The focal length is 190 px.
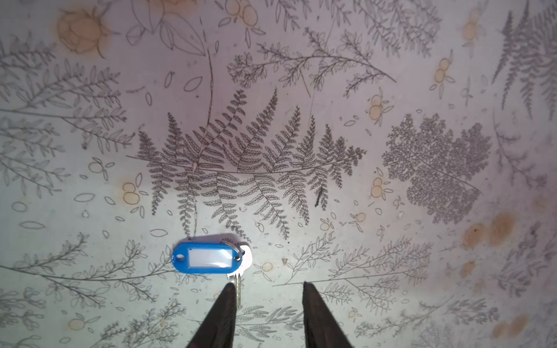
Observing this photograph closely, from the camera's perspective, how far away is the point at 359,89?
0.460ft

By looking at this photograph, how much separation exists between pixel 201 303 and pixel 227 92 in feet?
0.476

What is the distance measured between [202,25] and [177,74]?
29 millimetres

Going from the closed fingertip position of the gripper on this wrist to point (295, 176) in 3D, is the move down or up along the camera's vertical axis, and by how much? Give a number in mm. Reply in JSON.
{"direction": "up", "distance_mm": 55}

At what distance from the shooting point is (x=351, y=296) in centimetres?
18.7

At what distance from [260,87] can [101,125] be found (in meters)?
0.093

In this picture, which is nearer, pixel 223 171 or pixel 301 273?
pixel 223 171

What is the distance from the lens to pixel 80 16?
3.84 inches

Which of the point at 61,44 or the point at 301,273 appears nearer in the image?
the point at 61,44

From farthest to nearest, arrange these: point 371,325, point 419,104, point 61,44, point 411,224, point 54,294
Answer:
point 371,325, point 411,224, point 419,104, point 54,294, point 61,44

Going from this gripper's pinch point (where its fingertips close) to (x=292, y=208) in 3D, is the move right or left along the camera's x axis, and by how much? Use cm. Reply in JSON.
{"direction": "right", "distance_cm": 1.8}

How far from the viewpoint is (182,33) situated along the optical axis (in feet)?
0.357

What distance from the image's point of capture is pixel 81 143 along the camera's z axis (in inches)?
4.32

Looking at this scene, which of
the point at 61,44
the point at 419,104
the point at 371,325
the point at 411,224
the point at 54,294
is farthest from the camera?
the point at 371,325

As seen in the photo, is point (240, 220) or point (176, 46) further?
point (240, 220)

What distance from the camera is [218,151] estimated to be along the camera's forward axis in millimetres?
128

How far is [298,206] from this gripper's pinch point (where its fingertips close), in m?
0.070

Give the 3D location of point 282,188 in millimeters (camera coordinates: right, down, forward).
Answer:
(9, 4, 144)

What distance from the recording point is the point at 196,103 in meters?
0.118

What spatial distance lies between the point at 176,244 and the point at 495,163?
297mm

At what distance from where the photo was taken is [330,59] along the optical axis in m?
0.130

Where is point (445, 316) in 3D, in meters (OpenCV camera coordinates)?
(0.209, 0.148, 0.231)

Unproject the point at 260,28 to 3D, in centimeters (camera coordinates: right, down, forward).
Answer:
(-0.6, -8.7, 11.7)

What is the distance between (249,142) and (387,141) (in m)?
0.111

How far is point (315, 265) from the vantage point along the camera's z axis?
0.168 metres

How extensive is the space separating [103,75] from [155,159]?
0.047 metres

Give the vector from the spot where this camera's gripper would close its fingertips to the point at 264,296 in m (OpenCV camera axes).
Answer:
(-0.004, 0.038, 0.069)
